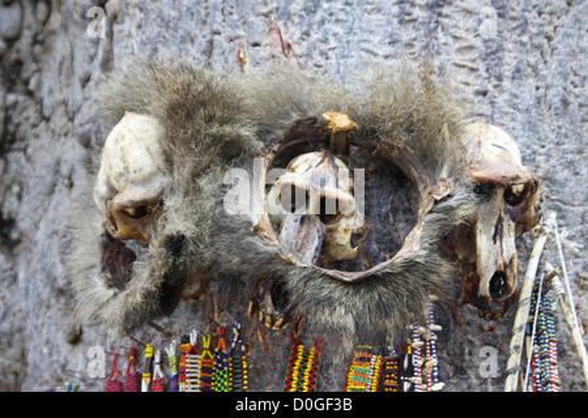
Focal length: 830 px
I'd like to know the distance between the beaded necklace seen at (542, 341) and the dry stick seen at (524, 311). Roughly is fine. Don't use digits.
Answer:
thirty-five millimetres
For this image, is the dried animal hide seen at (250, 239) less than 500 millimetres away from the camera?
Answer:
no
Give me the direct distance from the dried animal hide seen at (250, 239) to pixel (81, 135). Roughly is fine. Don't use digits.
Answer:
three hundred fifty-two millimetres
